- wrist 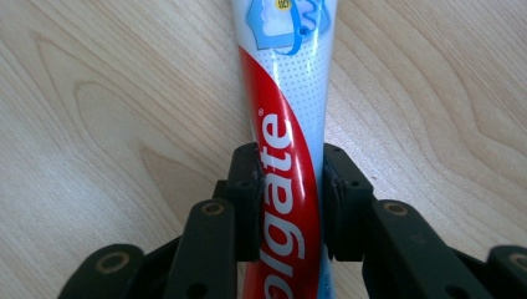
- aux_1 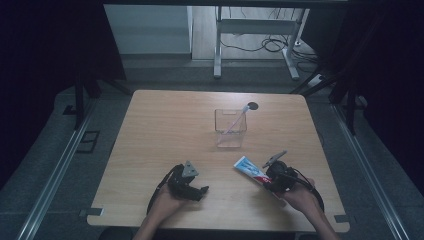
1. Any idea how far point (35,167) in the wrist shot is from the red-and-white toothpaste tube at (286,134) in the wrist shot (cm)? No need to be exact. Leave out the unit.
12
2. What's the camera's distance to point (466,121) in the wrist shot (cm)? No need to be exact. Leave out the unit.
13
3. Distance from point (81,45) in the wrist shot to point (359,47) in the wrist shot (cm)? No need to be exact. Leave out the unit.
13
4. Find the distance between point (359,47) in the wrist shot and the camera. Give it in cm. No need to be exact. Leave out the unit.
13
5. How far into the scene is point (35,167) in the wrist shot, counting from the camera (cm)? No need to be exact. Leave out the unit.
12
